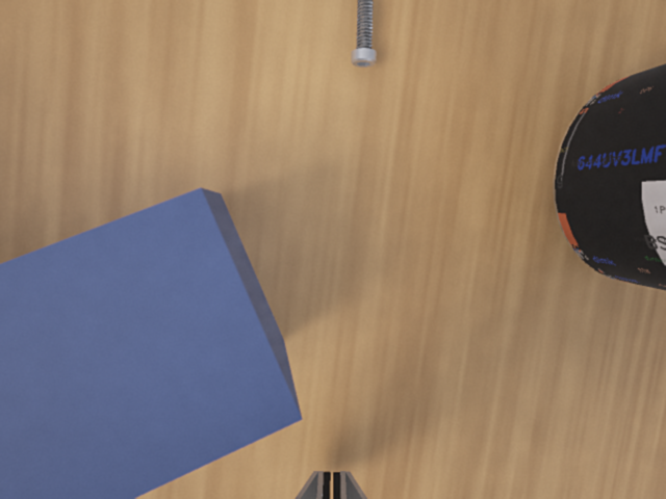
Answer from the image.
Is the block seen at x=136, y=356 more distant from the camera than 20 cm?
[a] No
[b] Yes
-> [a] No
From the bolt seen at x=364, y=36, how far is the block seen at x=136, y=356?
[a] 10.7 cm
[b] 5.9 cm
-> [a] 10.7 cm
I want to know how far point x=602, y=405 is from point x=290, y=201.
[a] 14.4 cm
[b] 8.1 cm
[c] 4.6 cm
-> [a] 14.4 cm
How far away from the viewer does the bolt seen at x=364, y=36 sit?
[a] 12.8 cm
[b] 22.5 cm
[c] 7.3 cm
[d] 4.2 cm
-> [a] 12.8 cm
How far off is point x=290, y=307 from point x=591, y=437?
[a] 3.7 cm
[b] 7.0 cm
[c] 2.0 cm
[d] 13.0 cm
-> [d] 13.0 cm
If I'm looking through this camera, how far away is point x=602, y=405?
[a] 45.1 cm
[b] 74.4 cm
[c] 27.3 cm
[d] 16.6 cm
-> [d] 16.6 cm
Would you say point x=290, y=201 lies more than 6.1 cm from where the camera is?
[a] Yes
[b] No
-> [a] Yes
